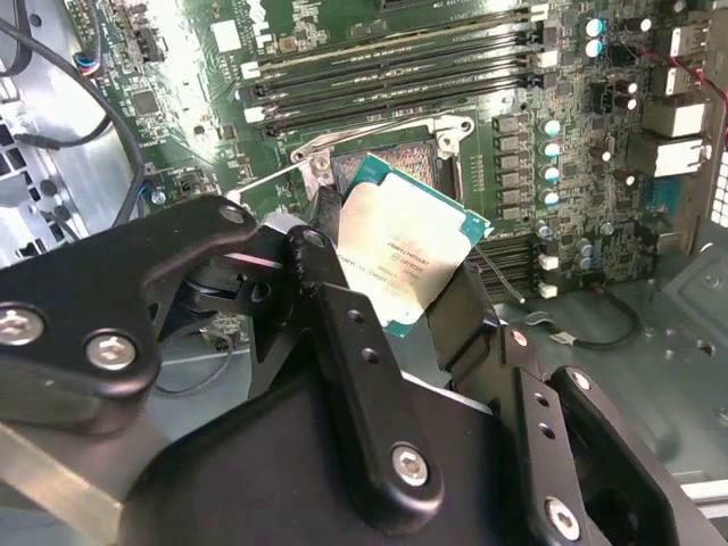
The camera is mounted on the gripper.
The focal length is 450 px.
distance from camera to the cpu at column 400, row 256?

about 14.4 cm

Roughly how much farther back than the spot at pixel column 452, row 322 is the spot at pixel column 96, row 199?

about 14.4 cm

Which is nearer in depth, the spot at pixel column 406, row 99 or the spot at pixel column 515, row 478?

the spot at pixel column 515, row 478

Please estimate how far the spot at pixel column 96, row 199 lies from the cpu at column 400, row 256.

about 23.1 cm

Depth reading at the spot at pixel column 243, row 125?

about 24.9 cm

